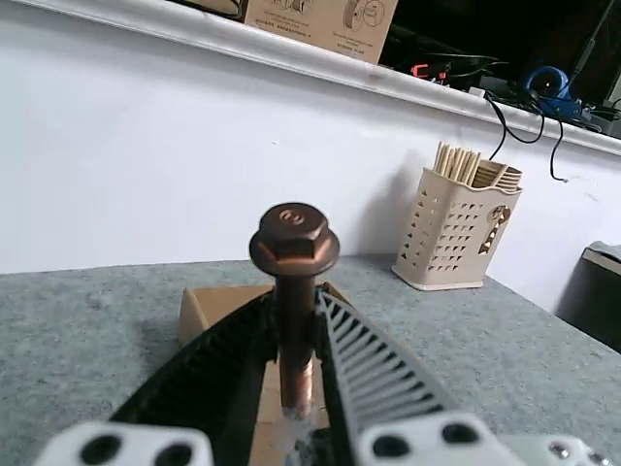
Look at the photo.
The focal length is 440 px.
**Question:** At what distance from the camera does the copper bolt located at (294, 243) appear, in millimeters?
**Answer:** Around 96 mm.

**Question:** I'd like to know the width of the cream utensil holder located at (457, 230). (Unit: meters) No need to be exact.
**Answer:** Around 0.14 m.

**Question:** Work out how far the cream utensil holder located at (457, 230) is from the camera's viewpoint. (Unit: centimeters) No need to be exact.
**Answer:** Around 62 cm.

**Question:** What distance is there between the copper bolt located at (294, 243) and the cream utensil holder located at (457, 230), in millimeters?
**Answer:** Around 568 mm.

